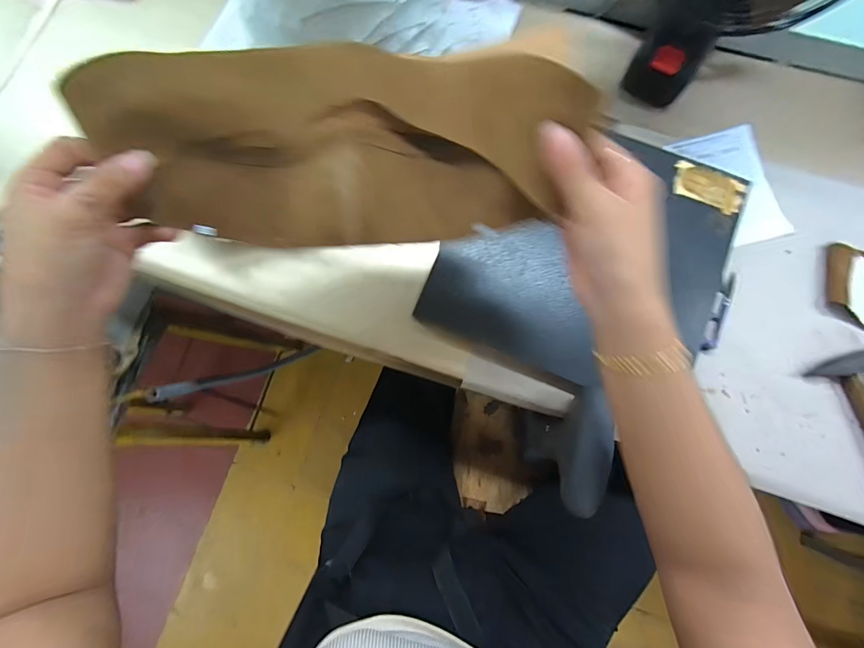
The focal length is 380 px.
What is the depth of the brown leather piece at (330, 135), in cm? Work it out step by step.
Opposite edges: (78, 125), (602, 104)
Actual size ≈ 35.5 cm
Size in pixels = √((602 - 78)² + (125 - 104)²) = 524 px
Distance from the camera = focal length · actual size / size in pixels = 380 · 35.5 / 524 = 25.7 cm
